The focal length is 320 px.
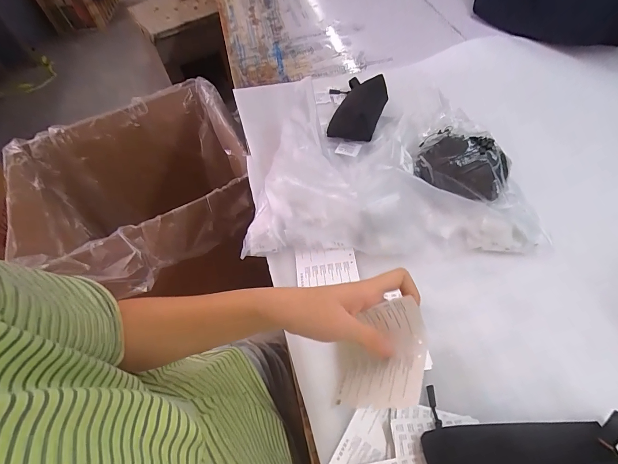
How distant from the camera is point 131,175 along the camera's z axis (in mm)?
1116

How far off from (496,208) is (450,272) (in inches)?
4.89

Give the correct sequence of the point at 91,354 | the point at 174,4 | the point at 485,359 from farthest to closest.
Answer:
the point at 174,4 → the point at 485,359 → the point at 91,354

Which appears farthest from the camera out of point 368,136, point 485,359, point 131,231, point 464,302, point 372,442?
point 131,231

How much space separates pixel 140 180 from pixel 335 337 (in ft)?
3.577

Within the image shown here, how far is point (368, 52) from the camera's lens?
836mm

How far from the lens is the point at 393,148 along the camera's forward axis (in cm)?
53.3

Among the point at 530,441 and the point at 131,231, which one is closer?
the point at 530,441

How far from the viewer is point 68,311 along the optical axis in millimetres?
255

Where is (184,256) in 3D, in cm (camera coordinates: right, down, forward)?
(-33.7, 6.6, 87.3)

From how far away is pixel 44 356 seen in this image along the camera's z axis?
211 mm

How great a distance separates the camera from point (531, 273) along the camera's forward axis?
46.2 centimetres

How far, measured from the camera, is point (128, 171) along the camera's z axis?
3.644ft

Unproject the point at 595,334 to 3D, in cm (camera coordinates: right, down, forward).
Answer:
(36.5, 13.0, 41.2)

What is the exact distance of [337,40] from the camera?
872 millimetres

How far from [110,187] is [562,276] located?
1.242 meters

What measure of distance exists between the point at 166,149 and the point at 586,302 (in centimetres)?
116.3

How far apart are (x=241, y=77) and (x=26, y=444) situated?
2.564 ft

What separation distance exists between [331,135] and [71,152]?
0.902 metres

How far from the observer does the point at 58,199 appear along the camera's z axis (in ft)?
3.434

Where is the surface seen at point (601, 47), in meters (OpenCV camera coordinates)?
(0.672, -0.423, 0.743)

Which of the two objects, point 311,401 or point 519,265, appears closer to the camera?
point 311,401

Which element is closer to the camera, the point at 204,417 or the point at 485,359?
the point at 204,417
